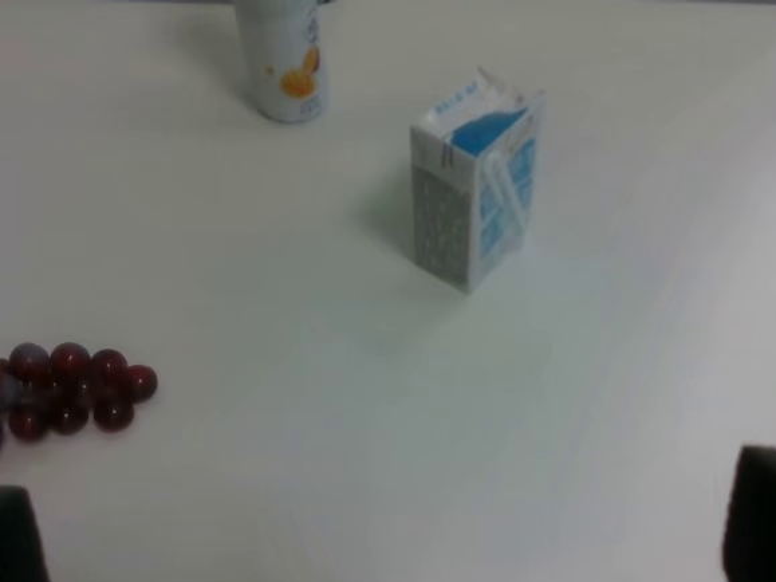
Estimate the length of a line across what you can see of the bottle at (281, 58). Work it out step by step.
Real size ≈ 4.6 cm
Opposite edges: (247, 64), (321, 53)
Size in the image = √((321 − 247)² + (64 − 53)²) = 75 px
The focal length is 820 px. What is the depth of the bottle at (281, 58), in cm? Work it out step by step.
Distance from the camera = focal length × real size ÷ size in the image = 820 × 4.6 ÷ 75 = 50.3 cm
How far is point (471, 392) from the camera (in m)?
0.420
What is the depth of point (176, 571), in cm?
36.8
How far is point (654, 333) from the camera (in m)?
0.439
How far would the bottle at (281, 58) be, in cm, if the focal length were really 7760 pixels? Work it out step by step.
Distance from the camera = focal length × real size ÷ size in the image = 7760 × 4.6 ÷ 75 = 475.9 cm
